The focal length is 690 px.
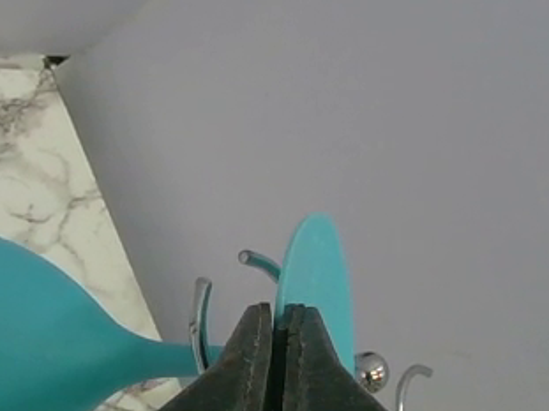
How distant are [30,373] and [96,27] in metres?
0.406

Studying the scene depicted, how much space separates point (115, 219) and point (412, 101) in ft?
0.787

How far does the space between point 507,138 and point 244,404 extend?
35.6 centimetres

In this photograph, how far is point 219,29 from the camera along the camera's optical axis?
499 millimetres

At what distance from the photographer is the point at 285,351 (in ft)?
0.367

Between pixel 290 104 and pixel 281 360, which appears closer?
pixel 281 360

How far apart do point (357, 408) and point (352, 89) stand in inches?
15.12

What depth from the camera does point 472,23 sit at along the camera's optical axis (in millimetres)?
411

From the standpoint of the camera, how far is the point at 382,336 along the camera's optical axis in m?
0.464

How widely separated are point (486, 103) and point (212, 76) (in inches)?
7.84

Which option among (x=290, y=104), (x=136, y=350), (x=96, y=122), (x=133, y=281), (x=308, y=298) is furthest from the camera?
(x=96, y=122)

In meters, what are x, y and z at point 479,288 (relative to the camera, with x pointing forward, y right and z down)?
(0.427, 0.129, 0.052)

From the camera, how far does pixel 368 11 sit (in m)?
0.442

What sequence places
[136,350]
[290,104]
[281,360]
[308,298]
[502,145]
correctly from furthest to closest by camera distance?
1. [290,104]
2. [502,145]
3. [136,350]
4. [308,298]
5. [281,360]

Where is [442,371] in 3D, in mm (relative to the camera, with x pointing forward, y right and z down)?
(446, 110, 109)

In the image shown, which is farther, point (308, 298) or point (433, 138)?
point (433, 138)

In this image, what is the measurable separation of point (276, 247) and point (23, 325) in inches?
12.82

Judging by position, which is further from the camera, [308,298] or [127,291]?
[127,291]

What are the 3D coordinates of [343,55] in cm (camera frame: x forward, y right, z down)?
(45.4, 4.5, -9.8)

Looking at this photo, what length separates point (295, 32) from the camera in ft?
1.540

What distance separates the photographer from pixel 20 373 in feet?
0.568

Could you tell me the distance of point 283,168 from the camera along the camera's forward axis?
1.598 feet

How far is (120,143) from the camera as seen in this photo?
0.551 meters
